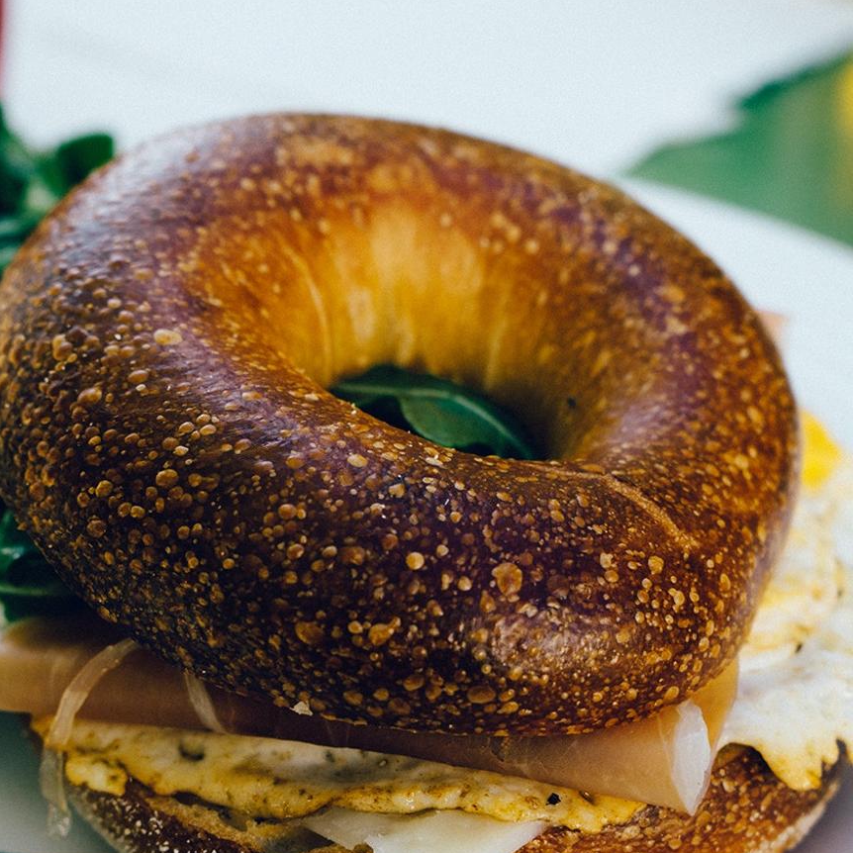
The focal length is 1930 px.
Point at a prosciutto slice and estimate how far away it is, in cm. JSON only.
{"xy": [192, 704], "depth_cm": 25.5}
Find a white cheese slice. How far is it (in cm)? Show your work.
Pixel: (429, 841)
Edges: (306, 823), (535, 836)
Span in the image = sqrt((535 - 306)**2 + (836 - 823)**2) = 229 px
Physical span ~ 2.9 cm
Depth = focal length * physical span / span in the image = 1930 * 2.9 / 229 = 24.4 cm
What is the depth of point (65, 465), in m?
0.243
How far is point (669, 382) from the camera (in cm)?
26.0
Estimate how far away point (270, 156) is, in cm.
28.2
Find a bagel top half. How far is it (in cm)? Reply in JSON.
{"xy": [356, 504], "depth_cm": 23.1}
